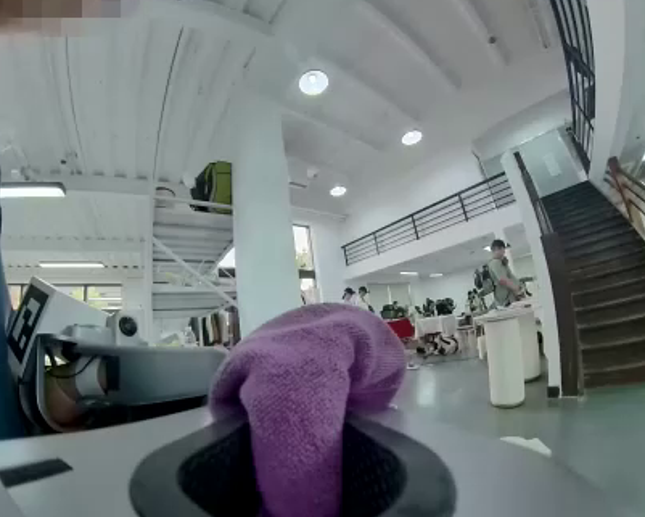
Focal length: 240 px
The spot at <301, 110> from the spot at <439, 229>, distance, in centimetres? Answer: About 456.3 centimetres.
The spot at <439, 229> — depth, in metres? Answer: About 6.283 metres.
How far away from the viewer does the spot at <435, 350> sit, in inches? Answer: About 164.6 inches.
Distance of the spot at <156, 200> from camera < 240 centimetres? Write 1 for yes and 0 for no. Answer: 1
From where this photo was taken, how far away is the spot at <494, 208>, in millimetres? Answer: About 5234 millimetres.
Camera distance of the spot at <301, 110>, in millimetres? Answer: About 5054 millimetres.
